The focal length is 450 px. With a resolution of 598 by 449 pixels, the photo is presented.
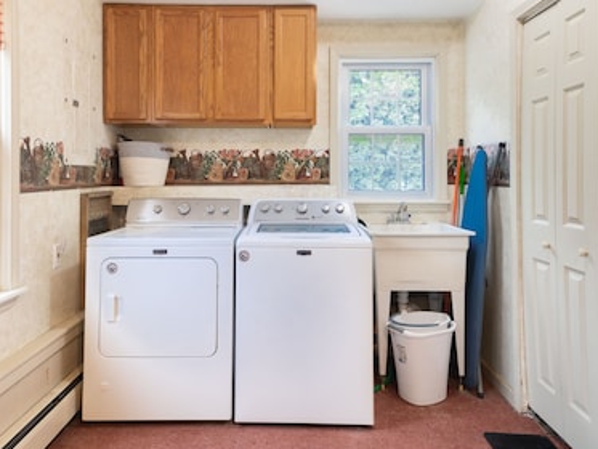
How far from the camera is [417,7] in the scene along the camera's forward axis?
2819 mm

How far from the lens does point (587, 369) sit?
1.95m

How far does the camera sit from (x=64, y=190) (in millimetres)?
2310

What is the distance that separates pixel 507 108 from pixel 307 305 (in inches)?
59.3

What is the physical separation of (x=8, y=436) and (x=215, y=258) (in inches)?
42.3

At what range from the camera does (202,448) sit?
6.97 feet

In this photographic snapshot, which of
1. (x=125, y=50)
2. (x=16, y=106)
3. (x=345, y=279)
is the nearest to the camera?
(x=16, y=106)

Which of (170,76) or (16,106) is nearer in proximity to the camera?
(16,106)

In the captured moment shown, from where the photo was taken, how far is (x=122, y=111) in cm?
275

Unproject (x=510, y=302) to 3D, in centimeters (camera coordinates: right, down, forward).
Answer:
(112, 41, 252)

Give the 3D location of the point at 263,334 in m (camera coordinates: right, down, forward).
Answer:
(-0.18, 0.52, 2.24)

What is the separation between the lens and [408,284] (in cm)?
264

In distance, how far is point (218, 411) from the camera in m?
2.28

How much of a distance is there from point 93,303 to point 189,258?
1.69 ft

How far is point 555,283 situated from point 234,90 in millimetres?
2014

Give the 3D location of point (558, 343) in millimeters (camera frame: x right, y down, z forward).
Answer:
(1165, 529, 2148)

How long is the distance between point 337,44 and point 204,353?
2180 mm

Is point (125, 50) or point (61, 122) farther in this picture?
point (125, 50)

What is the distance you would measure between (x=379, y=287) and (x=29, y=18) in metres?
2.22

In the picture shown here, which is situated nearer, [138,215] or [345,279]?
[345,279]

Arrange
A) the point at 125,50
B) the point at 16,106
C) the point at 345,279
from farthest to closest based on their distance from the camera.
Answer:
the point at 125,50 → the point at 345,279 → the point at 16,106

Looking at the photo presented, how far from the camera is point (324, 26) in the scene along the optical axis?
3.06 metres

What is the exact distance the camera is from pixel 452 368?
2.91m
